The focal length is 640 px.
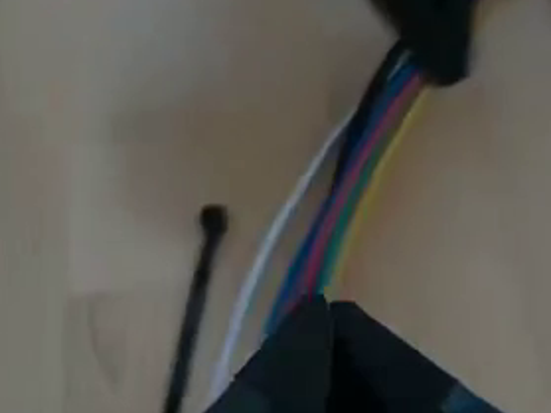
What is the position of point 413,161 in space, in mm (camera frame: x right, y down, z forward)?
(45, -15, 210)

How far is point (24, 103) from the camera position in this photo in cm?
21.4

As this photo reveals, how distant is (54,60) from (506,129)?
0.157m

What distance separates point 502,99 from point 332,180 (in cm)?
7.0

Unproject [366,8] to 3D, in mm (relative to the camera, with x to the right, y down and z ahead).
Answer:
(34, -74, 243)

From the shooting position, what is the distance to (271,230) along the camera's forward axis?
19.6 centimetres

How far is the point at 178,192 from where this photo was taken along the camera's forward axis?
0.200 meters

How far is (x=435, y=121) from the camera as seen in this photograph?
0.717ft

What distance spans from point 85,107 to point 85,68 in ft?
0.056

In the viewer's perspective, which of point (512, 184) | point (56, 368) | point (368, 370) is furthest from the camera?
point (512, 184)

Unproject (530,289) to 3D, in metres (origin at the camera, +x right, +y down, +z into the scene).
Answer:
(0.075, 0.025, 0.190)

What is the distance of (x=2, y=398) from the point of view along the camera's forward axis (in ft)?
0.549

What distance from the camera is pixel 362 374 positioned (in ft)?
0.260

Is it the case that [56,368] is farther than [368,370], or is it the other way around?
[56,368]

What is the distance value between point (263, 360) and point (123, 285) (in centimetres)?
11.1

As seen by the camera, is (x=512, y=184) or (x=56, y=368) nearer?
(x=56, y=368)

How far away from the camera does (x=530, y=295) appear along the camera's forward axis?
0.189 m

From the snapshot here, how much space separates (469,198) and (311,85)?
2.57 inches

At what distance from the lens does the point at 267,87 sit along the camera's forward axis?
222 mm

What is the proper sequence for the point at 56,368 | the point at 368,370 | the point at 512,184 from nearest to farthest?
the point at 368,370 < the point at 56,368 < the point at 512,184

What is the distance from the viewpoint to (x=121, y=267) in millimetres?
187

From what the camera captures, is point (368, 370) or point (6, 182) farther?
point (6, 182)

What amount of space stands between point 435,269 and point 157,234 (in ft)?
0.275
